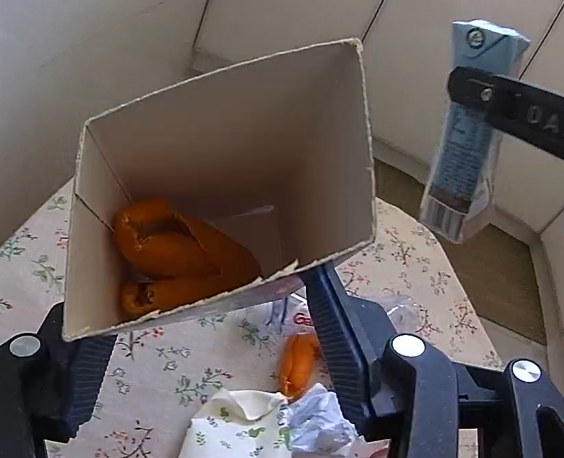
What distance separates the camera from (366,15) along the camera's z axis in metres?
0.883

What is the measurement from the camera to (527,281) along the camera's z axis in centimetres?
112.2

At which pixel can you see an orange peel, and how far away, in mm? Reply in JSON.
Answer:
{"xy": [298, 361], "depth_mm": 365}

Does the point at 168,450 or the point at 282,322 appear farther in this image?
the point at 282,322

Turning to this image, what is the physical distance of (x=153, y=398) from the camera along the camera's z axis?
0.318 metres

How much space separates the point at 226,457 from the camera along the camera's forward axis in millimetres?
275

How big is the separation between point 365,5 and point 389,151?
1.371 feet

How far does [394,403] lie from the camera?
0.236 feet

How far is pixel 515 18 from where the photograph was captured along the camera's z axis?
0.789 m

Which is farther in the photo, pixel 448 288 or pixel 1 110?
pixel 448 288

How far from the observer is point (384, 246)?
54.0 cm

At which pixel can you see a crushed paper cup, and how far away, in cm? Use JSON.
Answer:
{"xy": [240, 433], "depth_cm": 30.3}

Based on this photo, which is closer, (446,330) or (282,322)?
(282,322)

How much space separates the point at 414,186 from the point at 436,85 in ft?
1.028

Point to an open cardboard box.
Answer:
(220, 187)

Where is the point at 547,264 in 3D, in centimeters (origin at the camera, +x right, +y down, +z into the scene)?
(83.2, 14.3, 112.1)

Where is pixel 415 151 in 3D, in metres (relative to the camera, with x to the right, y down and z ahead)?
(0.371, -0.202, 1.103)

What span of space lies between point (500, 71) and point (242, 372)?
315 millimetres

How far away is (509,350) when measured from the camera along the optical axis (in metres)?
0.917

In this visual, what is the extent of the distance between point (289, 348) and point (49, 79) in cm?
46.3
